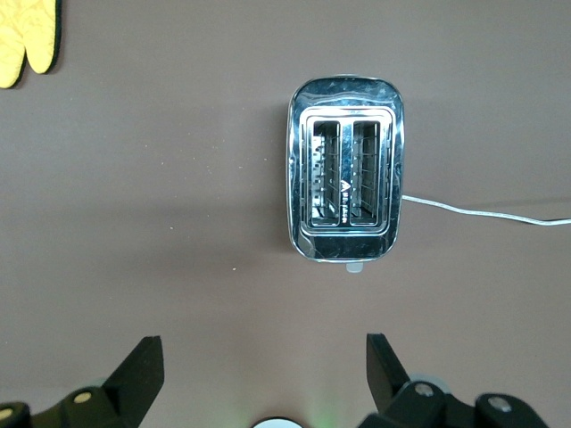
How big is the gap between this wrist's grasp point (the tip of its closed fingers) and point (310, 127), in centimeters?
33.1

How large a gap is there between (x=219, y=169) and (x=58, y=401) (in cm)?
59.9

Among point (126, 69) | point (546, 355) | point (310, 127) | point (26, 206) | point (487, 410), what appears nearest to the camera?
point (487, 410)

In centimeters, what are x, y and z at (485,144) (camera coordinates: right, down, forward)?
(36.1, -12.9, 62.5)

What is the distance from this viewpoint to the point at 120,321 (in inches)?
27.00

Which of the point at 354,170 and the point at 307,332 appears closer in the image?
the point at 354,170

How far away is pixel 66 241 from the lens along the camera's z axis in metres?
0.656

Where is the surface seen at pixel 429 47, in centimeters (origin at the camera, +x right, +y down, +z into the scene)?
(24.6, -29.2, 59.5)

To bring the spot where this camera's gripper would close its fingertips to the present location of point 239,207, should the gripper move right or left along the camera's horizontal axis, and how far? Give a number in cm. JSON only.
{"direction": "left", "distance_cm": 7.9}

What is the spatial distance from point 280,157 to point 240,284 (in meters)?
0.257

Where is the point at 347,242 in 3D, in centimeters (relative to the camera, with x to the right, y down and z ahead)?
(8.2, 3.8, 47.5)

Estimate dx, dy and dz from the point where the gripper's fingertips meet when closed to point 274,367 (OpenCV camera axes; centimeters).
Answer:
(-1.7, 25.2, 54.0)

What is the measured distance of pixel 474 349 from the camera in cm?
69.6

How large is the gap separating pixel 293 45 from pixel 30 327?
29.36 inches

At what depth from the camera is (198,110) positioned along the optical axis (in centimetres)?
61.4

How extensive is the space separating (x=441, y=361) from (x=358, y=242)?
1.341 ft

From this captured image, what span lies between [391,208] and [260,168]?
26.2 cm

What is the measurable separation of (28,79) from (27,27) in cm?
8.5

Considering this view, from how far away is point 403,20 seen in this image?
0.588m

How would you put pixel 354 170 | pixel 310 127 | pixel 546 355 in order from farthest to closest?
pixel 546 355, pixel 354 170, pixel 310 127

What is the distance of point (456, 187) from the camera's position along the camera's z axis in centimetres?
63.9

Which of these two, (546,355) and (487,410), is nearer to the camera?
(487,410)

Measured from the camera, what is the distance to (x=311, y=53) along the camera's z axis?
0.597 meters

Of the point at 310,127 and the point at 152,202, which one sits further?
the point at 152,202

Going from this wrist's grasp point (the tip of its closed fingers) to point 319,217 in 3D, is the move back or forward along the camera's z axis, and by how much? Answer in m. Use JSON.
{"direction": "forward", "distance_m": 0.338}

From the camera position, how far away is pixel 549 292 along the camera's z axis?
0.674 metres

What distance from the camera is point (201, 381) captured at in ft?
2.327
